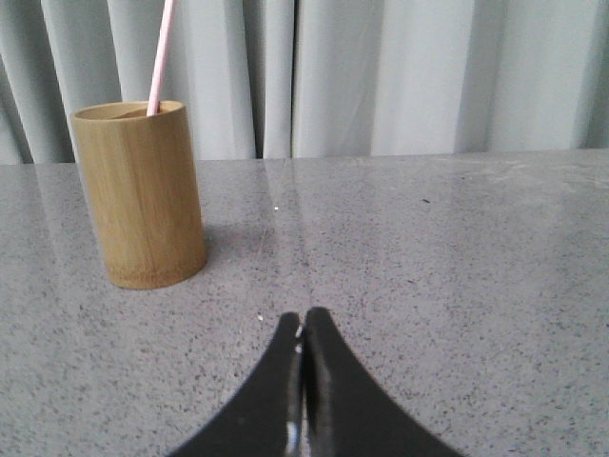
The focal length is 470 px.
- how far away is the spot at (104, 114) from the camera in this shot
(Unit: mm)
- about 365 mm
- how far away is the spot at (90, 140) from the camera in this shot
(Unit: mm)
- about 312 mm
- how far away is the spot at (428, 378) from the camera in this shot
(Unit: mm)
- about 260 mm
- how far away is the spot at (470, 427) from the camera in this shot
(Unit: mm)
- about 230 mm
